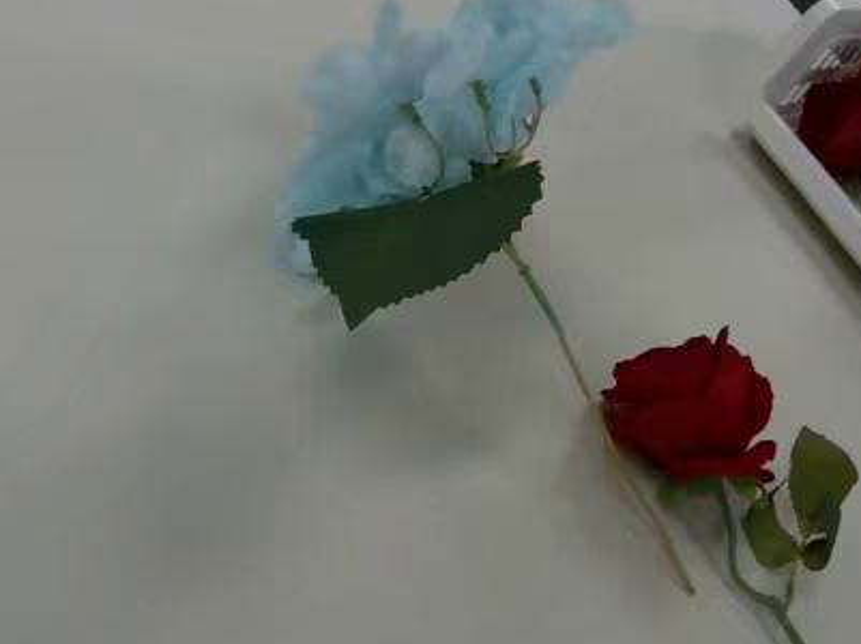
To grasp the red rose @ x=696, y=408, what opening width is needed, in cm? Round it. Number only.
8
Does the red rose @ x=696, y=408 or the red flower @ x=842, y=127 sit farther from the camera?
red flower
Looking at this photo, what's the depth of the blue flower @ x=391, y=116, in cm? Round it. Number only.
32
